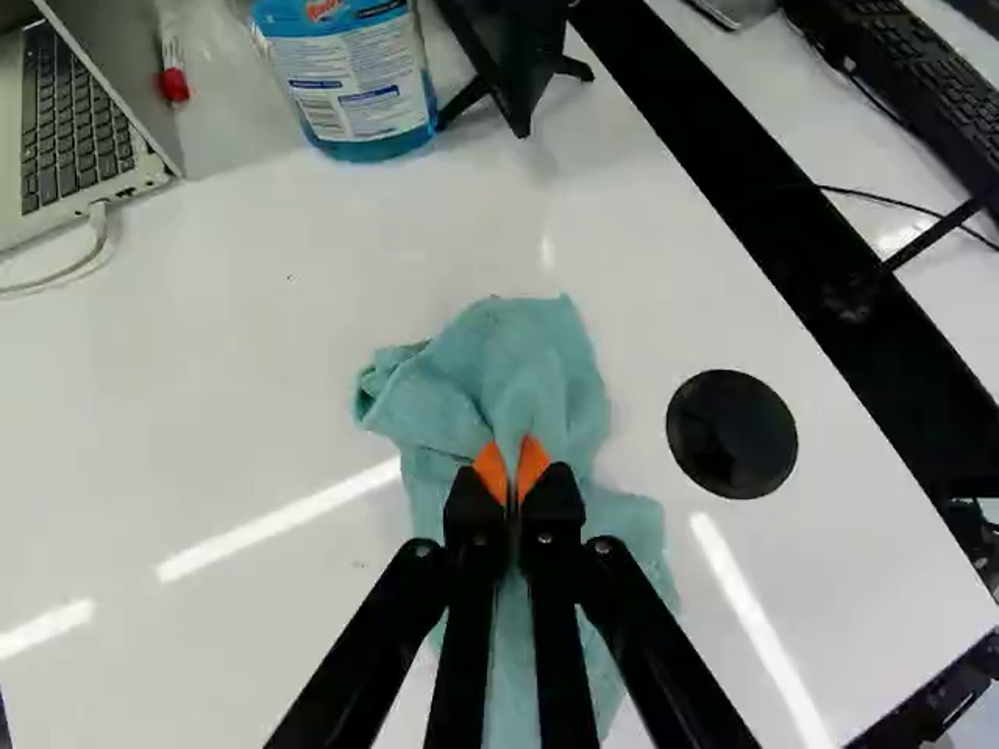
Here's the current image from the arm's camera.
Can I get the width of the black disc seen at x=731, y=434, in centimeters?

About 9 centimeters.

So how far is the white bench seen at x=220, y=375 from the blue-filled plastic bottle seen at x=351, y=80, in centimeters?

I get 23 centimeters.

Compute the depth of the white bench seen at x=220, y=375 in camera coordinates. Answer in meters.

I'd estimate 0.27 meters.

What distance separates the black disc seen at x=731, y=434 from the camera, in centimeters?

Depth: 25 centimeters.

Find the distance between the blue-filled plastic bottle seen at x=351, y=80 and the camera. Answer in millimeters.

Maybe 255 millimeters.

